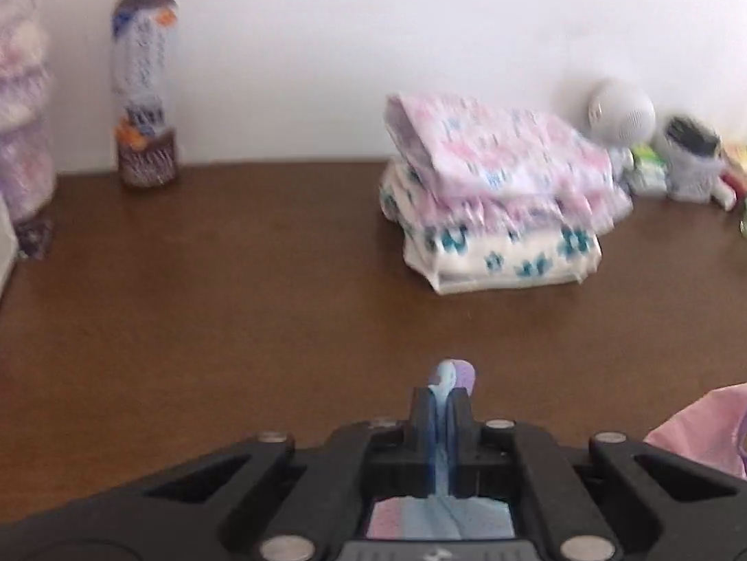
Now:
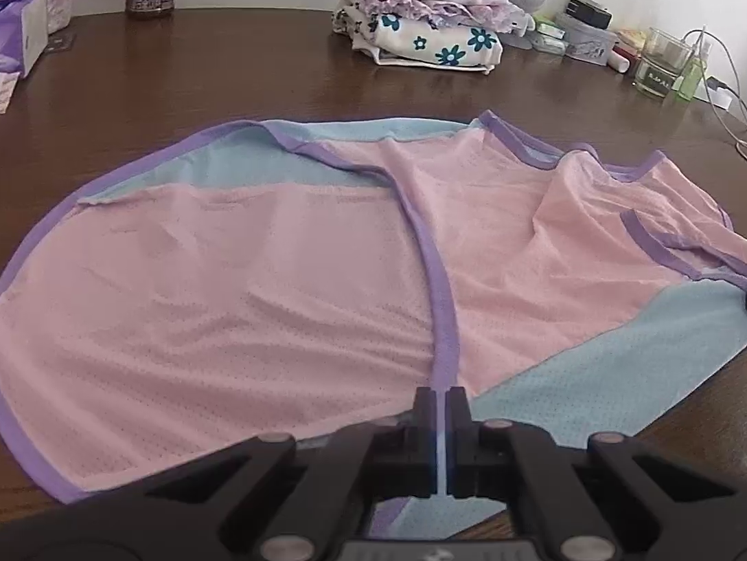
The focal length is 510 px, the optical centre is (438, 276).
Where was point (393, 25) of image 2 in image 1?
[457, 244]
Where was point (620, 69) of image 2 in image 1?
[725, 205]
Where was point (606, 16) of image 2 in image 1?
[713, 142]
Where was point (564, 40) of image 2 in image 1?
[666, 179]
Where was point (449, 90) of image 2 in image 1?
[530, 337]
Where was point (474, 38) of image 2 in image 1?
[565, 242]
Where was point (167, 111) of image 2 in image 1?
[151, 440]
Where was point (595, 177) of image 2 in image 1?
hidden
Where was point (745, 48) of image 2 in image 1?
out of view
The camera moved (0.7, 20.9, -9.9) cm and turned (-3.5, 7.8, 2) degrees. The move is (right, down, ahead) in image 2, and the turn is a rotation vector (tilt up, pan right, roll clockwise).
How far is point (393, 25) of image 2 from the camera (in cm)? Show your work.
Match in image 1: (457, 244)
Lens distortion: too large to triangulate
Depth by eye ~ 47.1 cm
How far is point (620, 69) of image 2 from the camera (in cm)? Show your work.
Match in image 1: (725, 205)
Lens distortion: too large to triangulate
Depth by eye ~ 82.0 cm
